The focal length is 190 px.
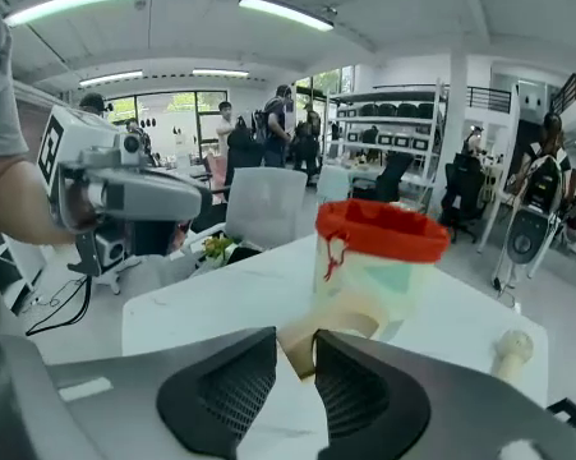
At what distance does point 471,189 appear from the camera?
1701mm

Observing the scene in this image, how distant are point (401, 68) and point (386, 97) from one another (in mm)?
6208

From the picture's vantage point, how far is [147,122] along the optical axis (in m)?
4.225

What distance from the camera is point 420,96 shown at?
2057mm

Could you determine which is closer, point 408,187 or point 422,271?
point 422,271

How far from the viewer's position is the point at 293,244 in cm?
56.8

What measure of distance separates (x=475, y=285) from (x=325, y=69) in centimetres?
477.4

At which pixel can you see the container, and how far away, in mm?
(381, 252), 186 mm

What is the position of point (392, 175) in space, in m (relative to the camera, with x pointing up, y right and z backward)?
(0.609, 1.153, -1.931)

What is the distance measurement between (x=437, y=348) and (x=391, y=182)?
2.097 meters

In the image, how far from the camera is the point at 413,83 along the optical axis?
5935 mm

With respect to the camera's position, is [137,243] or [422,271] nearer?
[137,243]

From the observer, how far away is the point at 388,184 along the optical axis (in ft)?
6.497

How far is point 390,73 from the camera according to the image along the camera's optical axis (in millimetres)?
6370

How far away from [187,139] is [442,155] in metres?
6.069

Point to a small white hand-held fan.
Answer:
(512, 355)

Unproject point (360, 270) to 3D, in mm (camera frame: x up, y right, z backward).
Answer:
(-45, 82, -206)

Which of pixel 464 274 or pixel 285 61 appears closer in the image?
pixel 464 274

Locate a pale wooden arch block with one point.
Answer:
[340, 323]

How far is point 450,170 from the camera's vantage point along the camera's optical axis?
190.2cm
